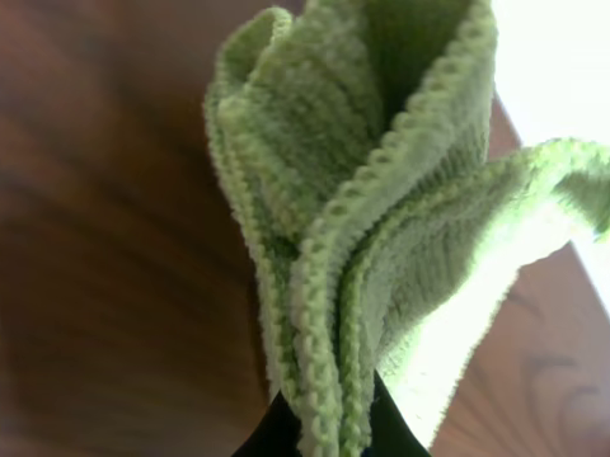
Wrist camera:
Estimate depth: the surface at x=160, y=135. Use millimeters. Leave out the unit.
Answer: 115
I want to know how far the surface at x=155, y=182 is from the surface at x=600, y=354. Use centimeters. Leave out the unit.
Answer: 45.3
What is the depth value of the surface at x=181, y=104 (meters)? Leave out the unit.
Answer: 0.117
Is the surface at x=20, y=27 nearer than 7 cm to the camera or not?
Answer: No.
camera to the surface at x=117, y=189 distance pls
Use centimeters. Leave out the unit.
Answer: 11.0
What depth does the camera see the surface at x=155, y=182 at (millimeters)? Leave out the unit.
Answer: 116
